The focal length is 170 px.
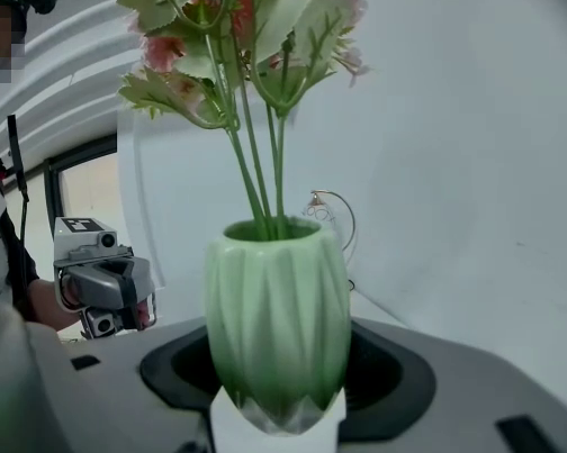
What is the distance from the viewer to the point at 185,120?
2.649 ft

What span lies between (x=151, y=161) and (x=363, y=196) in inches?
42.33

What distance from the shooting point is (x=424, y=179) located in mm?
337

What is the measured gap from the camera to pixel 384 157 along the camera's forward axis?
1.444ft

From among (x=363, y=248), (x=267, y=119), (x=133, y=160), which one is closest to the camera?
(x=363, y=248)

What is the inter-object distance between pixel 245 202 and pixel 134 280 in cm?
90.1

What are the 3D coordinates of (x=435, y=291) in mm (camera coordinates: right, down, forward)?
(392, 163, 330)

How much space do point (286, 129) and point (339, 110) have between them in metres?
0.481

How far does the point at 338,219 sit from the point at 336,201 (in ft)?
0.230

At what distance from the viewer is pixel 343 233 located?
2.096 ft

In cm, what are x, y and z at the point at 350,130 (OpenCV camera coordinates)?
(23.9, -34.5, 54.6)

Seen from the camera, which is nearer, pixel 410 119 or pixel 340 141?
pixel 410 119

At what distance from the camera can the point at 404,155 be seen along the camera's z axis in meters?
0.376

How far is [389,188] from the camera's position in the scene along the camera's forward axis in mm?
442

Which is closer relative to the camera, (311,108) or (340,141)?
(340,141)

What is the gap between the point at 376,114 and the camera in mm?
424

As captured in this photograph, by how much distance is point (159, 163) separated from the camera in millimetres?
800

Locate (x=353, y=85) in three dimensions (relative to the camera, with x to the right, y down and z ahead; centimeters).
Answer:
(24.2, -48.9, 47.1)

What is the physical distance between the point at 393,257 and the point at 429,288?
5.42 inches

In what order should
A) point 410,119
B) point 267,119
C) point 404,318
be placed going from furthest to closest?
point 267,119
point 404,318
point 410,119

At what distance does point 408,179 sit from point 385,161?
9.4 cm

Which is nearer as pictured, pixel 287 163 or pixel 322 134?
pixel 322 134

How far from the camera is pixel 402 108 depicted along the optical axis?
34.1 cm
